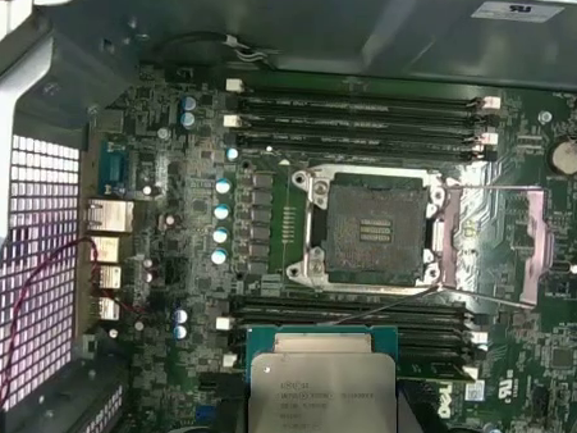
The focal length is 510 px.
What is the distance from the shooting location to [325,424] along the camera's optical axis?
5.72 inches

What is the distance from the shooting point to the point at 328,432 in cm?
14.6

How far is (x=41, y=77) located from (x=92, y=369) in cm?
18.0

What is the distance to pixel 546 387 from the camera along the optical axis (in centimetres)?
31.4

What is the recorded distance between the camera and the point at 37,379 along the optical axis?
9.11 inches

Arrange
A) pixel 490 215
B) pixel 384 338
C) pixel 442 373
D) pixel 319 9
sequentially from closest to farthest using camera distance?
pixel 384 338, pixel 319 9, pixel 442 373, pixel 490 215

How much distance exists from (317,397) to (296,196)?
17.2 centimetres

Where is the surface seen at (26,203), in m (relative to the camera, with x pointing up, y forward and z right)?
(0.006, 0.211, -0.109)

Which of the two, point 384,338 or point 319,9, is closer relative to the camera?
point 384,338

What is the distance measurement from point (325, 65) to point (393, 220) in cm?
9.9

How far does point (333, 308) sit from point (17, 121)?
0.202 meters

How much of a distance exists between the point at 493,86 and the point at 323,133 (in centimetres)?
10.9

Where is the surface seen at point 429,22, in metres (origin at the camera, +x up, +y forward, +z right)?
(0.082, 0.211, 0.060)

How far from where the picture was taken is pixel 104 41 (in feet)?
0.688

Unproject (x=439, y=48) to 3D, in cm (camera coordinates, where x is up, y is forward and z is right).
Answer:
(8.2, 24.4, 7.4)

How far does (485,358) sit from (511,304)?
0.037m

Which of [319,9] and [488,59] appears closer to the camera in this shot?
[319,9]

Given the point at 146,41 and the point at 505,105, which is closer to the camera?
the point at 146,41

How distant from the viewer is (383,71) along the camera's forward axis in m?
0.287

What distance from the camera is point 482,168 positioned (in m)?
0.307

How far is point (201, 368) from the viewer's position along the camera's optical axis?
0.310 m

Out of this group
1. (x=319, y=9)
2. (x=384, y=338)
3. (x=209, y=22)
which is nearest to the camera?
(x=384, y=338)

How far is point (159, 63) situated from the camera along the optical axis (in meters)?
0.301
